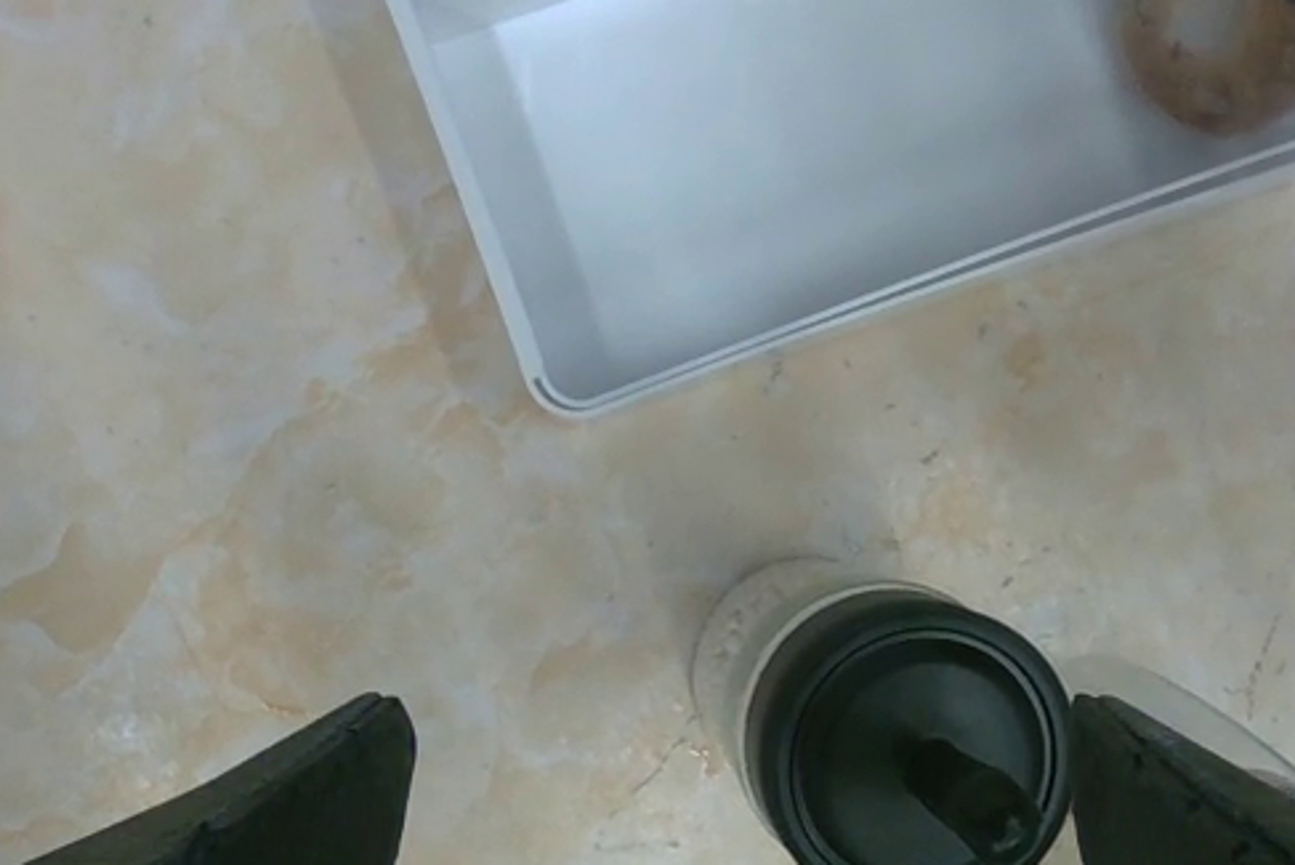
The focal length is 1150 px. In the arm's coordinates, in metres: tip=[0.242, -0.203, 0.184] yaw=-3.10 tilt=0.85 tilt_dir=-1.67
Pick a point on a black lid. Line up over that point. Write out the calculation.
Black lid: pixel (910, 757)
Where the gripper would land: (638, 626)
Gap right in the image ≈ 0.043 m
Gap up in the image ≈ -0.017 m
Image right, in the arm's axes = (cos(yaw), sin(yaw)) = (cos(-3.10), sin(-3.10)) = (-0.999, -0.042)
Image up, in the arm's axes = (-sin(yaw), cos(yaw)) = (0.042, -0.999)
Move = gap right · image right + gap up · image up = 0.043 · (-0.999, -0.042) + (-0.017) · (0.042, -0.999) = (-0.044, 0.015) m
Target = tip + move = (0.242, -0.203) + (-0.044, 0.015) = (0.198, -0.188) m
Distance to move = √((-0.044)² + 0.015²) = 0.046 m
Lined up before the move (within 0.02 m)? 0.046 ≥ 0.02, so no
